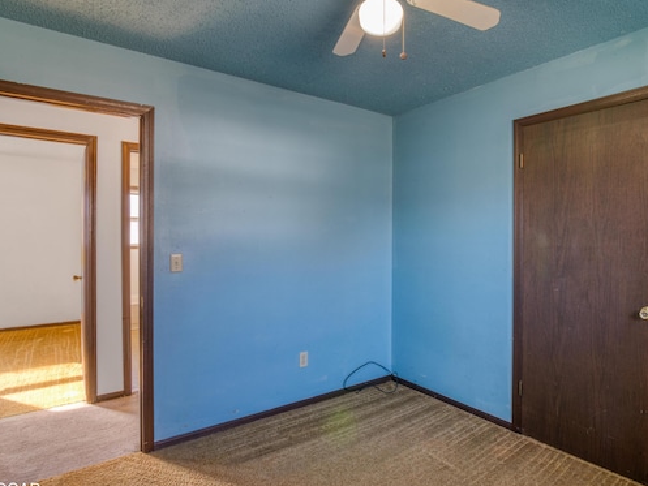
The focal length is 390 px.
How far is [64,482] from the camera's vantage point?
225cm

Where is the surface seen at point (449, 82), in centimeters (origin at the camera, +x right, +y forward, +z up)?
(89, 270, 114)

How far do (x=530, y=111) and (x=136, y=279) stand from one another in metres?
6.50

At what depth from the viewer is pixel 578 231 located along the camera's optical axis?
2208 millimetres

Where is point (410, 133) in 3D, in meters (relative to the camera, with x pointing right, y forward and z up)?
(0.76, 3.37, 0.96)

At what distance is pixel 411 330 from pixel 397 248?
0.73 m

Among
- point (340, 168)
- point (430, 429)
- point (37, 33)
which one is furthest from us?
point (340, 168)

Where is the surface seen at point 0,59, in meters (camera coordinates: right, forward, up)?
(-1.63, 2.15, 0.94)

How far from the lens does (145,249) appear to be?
2.50 m

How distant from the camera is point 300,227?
307cm

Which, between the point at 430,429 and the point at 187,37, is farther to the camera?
the point at 430,429

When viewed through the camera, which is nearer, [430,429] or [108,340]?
[430,429]

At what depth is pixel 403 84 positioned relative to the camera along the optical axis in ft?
9.01

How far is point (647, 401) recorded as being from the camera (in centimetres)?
193

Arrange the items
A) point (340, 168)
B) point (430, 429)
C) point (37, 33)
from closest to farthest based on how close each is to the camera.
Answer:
point (37, 33)
point (430, 429)
point (340, 168)

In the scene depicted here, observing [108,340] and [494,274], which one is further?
[108,340]

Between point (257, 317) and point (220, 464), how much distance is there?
92 centimetres

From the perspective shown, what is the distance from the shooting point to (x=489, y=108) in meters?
2.69

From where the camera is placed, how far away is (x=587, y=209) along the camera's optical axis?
216cm

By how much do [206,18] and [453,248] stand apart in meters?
2.19

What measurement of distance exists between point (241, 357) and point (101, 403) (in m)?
1.36

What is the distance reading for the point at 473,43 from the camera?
2122 mm

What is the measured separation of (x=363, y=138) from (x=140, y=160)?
1745 mm
